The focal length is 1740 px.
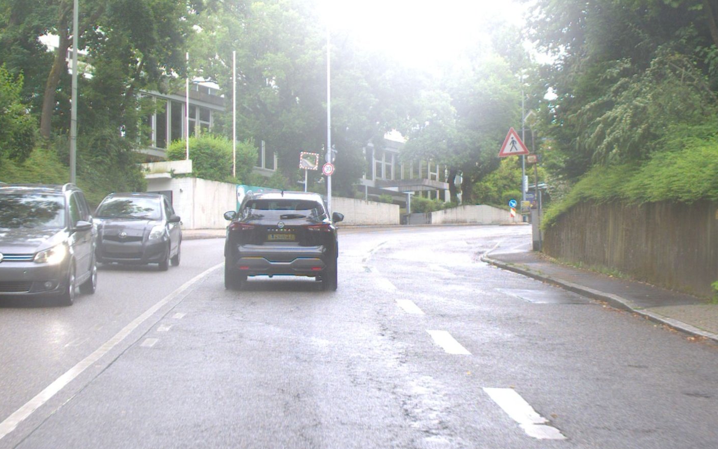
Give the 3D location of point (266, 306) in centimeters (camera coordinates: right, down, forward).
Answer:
(-119, 106, 2248)

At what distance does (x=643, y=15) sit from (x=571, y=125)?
6956mm

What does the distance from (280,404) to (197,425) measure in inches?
50.2

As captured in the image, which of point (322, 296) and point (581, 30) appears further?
point (581, 30)

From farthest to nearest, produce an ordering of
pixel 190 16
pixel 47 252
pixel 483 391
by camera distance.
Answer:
pixel 190 16
pixel 47 252
pixel 483 391

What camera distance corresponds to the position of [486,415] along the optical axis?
39.3ft

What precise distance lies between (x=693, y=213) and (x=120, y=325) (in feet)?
38.9

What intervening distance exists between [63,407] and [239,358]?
4.03 metres

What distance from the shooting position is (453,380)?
47.4 ft

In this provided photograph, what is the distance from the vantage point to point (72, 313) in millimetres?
20569

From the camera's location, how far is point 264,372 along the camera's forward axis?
14665mm

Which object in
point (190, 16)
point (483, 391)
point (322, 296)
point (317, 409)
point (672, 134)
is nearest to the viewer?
point (317, 409)

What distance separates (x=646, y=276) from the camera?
100ft

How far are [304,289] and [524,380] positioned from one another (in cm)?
1266

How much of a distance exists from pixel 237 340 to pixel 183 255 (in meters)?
16.9

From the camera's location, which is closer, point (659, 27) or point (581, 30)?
point (659, 27)

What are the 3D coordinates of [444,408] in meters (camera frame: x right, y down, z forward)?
(0.61, 1.32, 12.56)

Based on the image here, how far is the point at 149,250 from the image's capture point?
3400cm

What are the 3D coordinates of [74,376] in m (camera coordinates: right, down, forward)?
(-2.27, 1.21, 13.80)

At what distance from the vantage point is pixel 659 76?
99.7 feet

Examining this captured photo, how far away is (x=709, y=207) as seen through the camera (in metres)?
26.7

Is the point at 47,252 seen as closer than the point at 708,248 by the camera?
Yes

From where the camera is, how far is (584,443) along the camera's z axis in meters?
10.9
